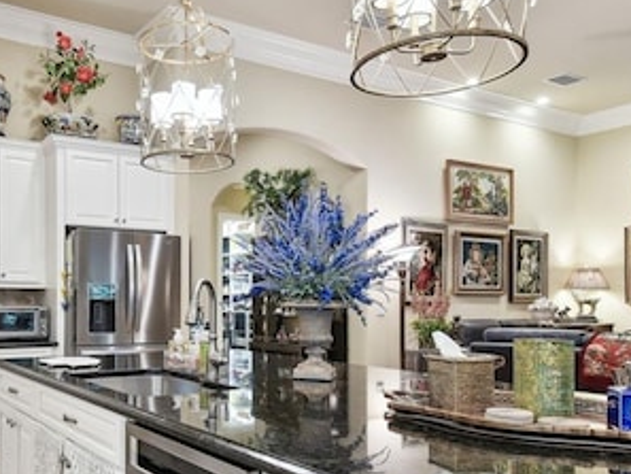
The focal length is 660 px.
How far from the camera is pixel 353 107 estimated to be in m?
6.78

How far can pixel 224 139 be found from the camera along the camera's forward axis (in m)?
3.63

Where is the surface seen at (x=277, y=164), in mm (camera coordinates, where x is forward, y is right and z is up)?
(8192, -518, 878)

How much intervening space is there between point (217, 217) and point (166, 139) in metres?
5.03

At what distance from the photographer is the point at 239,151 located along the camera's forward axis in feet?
26.1

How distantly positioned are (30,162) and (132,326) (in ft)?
4.98

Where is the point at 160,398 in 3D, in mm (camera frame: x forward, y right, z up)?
(1961, -483, -502)

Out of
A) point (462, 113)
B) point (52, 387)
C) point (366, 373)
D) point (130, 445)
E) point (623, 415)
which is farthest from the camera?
point (462, 113)

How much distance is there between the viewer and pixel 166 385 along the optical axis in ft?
8.61

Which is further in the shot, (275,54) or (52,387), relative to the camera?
(275,54)

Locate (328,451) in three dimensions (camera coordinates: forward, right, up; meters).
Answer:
(1.38, 0.02, -0.45)

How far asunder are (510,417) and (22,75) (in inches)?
186

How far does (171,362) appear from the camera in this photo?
2777 millimetres

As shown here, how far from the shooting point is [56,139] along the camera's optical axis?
4727 millimetres

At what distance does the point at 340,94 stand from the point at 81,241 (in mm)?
3094

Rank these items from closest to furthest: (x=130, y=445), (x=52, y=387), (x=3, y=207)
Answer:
(x=130, y=445), (x=52, y=387), (x=3, y=207)

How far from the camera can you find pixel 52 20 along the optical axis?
5.11m

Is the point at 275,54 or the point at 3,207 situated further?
the point at 275,54

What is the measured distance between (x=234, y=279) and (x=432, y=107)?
3.15 meters

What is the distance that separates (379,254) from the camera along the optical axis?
2403 mm

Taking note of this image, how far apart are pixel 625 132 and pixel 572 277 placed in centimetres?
182

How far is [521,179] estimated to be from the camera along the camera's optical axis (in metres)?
8.53

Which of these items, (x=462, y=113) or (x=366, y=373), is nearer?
(x=366, y=373)
